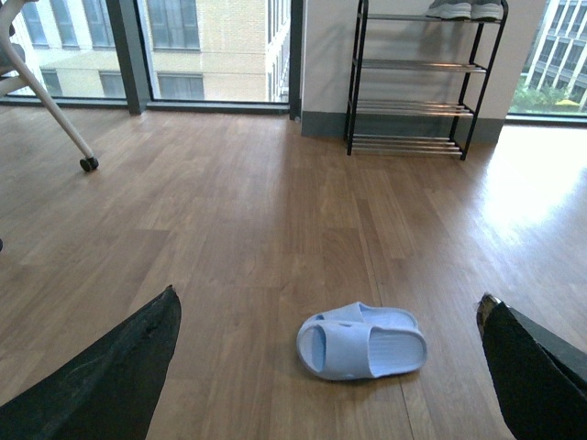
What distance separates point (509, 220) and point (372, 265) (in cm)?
49.0

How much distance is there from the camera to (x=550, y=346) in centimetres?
7.6

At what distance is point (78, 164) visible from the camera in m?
1.363

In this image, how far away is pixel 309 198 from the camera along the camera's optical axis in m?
1.159

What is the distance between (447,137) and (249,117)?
0.964 meters

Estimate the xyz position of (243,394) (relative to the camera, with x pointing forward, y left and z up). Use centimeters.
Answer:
(59.3, 8.1, -27.6)

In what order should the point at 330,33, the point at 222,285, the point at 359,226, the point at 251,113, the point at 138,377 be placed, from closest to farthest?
the point at 138,377 < the point at 222,285 < the point at 359,226 < the point at 330,33 < the point at 251,113

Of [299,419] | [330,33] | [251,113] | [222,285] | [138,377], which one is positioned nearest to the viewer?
[138,377]

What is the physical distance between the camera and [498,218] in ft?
3.520

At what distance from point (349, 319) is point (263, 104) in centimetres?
152.7

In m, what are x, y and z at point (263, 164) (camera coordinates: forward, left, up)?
(1.384, 0.111, 0.229)

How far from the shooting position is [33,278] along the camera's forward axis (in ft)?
2.695

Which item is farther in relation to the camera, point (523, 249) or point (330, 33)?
point (330, 33)

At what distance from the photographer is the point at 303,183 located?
124.9 cm

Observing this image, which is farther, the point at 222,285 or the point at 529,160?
the point at 529,160

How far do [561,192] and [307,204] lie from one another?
863 mm

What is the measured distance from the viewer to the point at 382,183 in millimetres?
1257

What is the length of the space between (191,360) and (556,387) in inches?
25.58

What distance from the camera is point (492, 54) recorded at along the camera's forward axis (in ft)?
4.390

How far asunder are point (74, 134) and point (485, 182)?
1.419 metres

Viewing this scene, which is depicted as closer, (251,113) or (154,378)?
(154,378)

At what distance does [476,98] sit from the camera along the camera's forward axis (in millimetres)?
1524

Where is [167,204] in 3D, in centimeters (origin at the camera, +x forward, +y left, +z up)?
(111.5, 38.4, 6.2)
